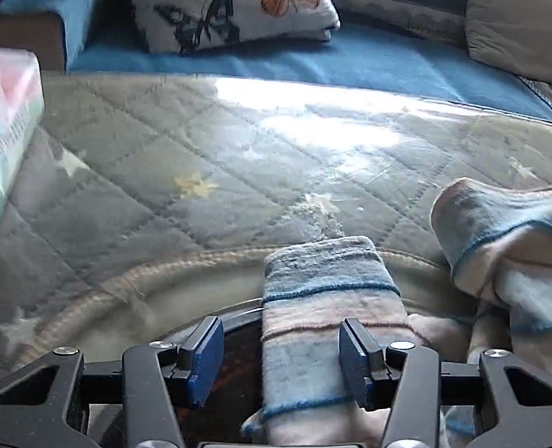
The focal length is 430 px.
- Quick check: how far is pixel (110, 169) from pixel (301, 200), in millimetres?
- 121 mm.
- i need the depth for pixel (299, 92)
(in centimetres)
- 35.7 cm.
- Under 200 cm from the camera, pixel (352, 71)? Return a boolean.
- True
